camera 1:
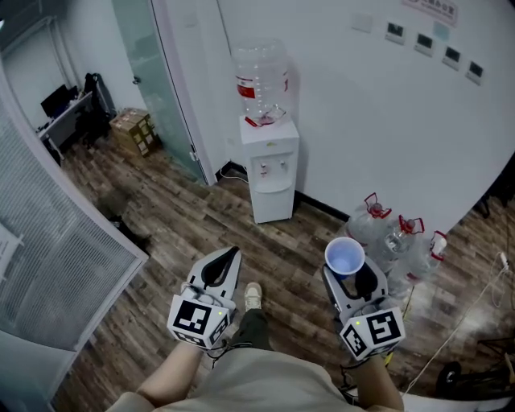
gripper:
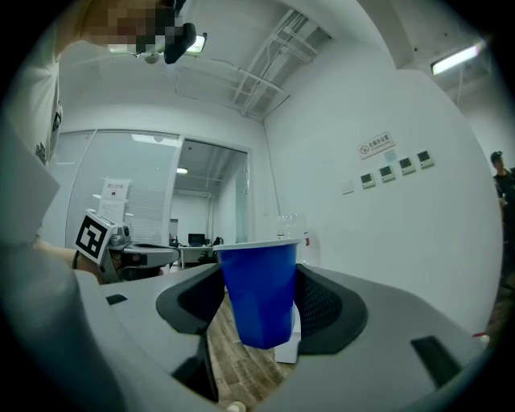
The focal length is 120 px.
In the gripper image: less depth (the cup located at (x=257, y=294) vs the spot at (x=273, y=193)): the cup located at (x=257, y=294)
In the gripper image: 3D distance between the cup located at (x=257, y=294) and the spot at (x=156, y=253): 0.199 m
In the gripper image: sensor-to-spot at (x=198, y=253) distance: 4.134 m
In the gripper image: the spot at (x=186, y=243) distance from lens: 4.200 m
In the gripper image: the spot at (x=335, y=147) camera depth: 0.837 m
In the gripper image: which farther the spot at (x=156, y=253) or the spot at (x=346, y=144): the spot at (x=346, y=144)
